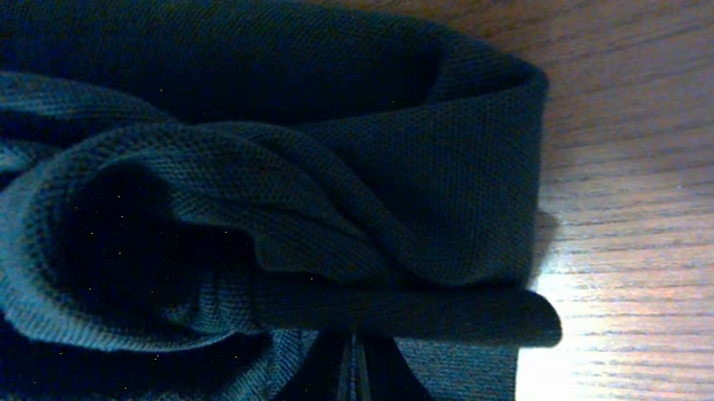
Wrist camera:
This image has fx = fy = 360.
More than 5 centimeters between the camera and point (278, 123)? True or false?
True.

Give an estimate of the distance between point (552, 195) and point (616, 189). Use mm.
12 millimeters

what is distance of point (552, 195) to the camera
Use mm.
77 millimeters, roughly.

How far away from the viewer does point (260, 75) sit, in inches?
Somewhere near 2.9 inches.

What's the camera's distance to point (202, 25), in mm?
About 71 millimeters from the camera.

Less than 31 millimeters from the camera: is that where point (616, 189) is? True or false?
False.

